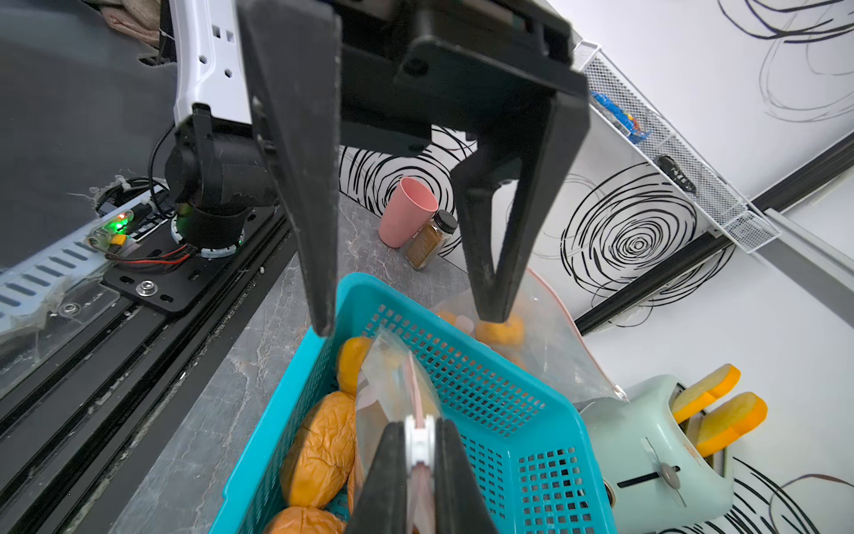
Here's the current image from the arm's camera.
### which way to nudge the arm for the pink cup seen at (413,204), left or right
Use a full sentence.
To line up with the pink cup seen at (413,204), the gripper must shift left.

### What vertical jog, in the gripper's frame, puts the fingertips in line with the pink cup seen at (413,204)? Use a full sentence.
The TCP, moving up or down in gripper coordinates to center on the pink cup seen at (413,204), needs to go 4.5 cm down.

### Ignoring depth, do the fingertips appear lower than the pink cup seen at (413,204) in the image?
Yes.

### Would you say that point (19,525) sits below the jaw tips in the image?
Yes.

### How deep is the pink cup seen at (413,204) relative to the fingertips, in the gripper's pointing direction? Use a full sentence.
Only counting the approach direction, the pink cup seen at (413,204) is forward of the fingertip plane by 41.0 cm.

